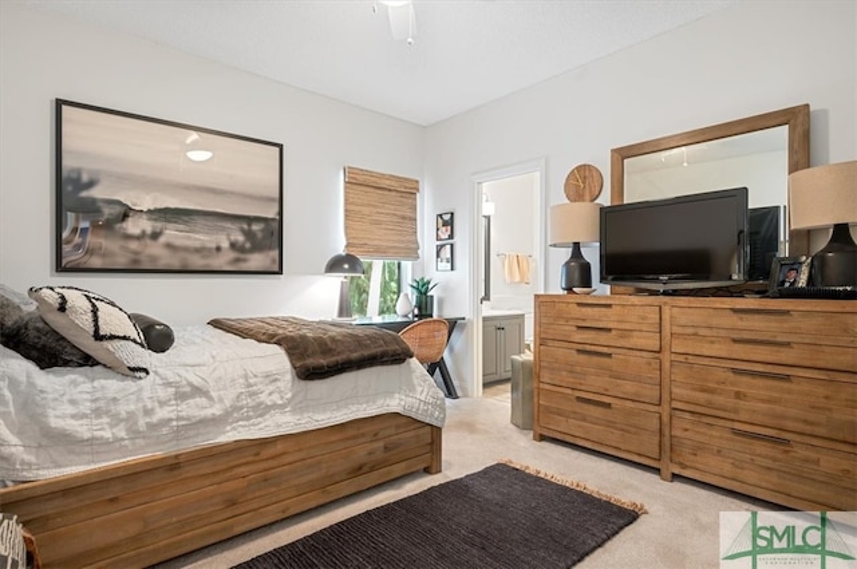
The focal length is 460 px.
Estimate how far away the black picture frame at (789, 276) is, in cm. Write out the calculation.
Opposite edges: (770, 276), (809, 276)
Physical size ~ 18.8 cm
Size in the image = 809 - 770 = 39 px
Depth = focal length * physical size / size in the image = 460 * 18.8 / 39 = 221.7 cm
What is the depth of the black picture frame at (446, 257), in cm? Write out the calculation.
Opposite edges: (445, 242), (445, 272)
Physical size ~ 28.5 cm
Size in the image = 272 - 242 = 30 px
Depth = focal length * physical size / size in the image = 460 * 28.5 / 30 = 437.0 cm
